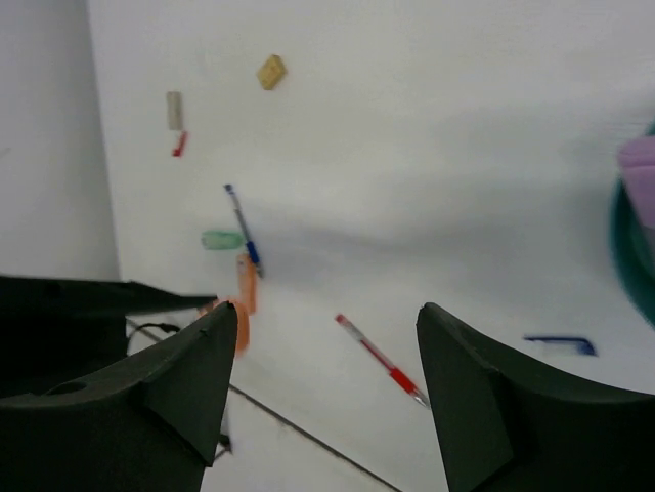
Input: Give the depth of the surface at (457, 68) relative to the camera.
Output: around 32.3 centimeters
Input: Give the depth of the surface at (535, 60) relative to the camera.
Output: around 28.7 centimeters
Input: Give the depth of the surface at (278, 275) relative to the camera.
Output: around 51.3 centimeters
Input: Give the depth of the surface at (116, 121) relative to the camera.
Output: around 72.9 centimeters
